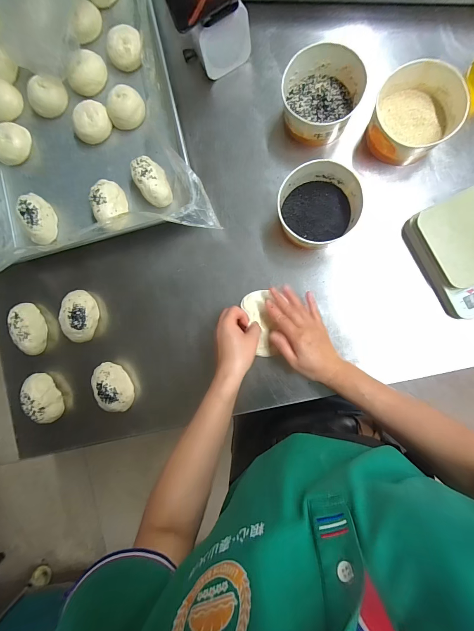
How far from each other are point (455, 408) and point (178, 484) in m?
1.302

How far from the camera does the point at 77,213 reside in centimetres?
55.4

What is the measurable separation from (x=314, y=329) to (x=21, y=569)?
192.8 centimetres

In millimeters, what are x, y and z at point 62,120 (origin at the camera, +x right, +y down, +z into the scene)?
(-344, -385, 557)

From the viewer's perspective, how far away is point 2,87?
0.538m

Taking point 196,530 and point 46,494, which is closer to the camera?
point 196,530

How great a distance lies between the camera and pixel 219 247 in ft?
1.711

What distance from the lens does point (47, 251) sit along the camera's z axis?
0.490 metres

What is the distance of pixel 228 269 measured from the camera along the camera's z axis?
1.718 ft

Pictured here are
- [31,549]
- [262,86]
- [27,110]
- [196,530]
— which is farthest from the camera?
[31,549]

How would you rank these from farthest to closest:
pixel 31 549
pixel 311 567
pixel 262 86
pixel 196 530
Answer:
pixel 31 549 > pixel 262 86 > pixel 196 530 > pixel 311 567

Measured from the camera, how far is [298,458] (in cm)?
29.2

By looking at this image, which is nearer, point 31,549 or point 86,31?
point 86,31

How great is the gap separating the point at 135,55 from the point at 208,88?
5.75 inches

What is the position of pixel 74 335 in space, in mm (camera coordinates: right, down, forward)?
(-293, 37, 508)

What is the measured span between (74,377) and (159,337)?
0.750 feet

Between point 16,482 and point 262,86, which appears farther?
point 16,482

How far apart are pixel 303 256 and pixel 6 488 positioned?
1831 millimetres

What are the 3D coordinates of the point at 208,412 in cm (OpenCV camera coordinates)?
(-3.9, 13.3, 38.7)

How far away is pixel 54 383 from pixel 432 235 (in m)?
0.715

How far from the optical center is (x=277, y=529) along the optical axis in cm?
20.4

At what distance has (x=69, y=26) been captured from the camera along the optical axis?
0.524 meters

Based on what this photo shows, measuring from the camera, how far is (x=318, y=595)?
172mm
